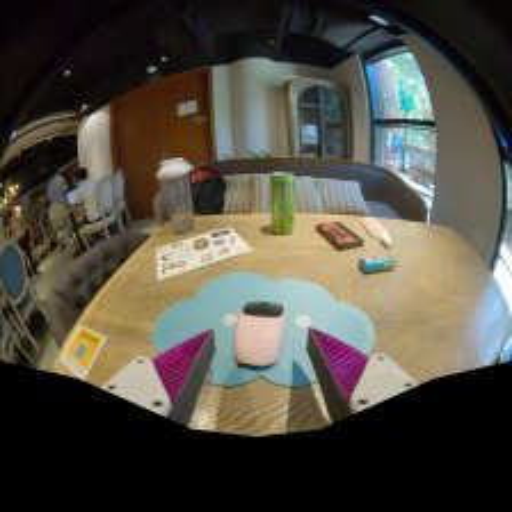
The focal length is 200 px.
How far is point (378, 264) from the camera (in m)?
0.34
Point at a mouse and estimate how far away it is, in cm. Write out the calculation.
Pixel: (259, 325)
Edges: (236, 333), (282, 333)
Span in the image = 282 - 236 = 46 px
Physical span ~ 5.3 cm
Distance from the camera = focal length * physical span / span in the image = 200 * 5.3 / 46 = 23.0 cm
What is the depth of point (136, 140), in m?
2.39
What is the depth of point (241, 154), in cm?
258.2
